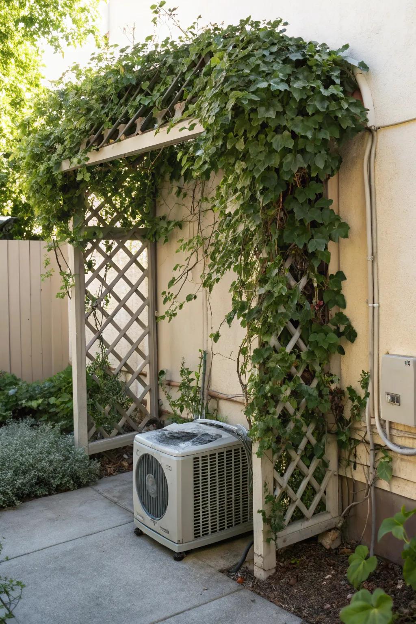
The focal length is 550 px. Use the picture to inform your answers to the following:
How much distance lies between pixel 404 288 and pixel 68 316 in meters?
4.36

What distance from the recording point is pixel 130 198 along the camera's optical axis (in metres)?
4.47

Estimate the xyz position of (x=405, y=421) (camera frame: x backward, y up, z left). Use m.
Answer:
(-2.66, -0.53, -0.96)

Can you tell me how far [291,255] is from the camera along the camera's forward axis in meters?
2.86

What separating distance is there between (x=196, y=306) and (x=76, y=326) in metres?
0.98

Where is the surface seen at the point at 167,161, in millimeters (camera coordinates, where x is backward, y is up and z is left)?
(-4273, 1171, 317)

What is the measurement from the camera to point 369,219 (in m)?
2.82

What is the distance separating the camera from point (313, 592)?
2.68 metres

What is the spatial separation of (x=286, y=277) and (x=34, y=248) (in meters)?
4.06

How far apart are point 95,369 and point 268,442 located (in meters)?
2.33

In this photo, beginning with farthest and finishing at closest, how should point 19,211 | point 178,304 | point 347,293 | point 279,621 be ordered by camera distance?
point 19,211 → point 178,304 → point 347,293 → point 279,621

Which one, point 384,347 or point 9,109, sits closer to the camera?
point 384,347

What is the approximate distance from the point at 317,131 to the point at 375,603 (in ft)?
6.57

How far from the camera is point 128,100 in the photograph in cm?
340

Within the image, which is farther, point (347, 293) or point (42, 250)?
point (42, 250)

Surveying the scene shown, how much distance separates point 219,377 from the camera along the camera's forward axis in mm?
4016

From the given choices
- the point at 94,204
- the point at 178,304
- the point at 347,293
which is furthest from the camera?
the point at 94,204

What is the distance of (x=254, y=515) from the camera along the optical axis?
287 cm

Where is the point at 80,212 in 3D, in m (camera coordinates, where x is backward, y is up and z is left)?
(-4.30, 0.78, 1.00)

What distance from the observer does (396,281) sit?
276cm

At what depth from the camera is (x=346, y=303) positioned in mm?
3012

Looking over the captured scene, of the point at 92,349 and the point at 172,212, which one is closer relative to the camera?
the point at 172,212

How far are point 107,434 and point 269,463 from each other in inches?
86.9
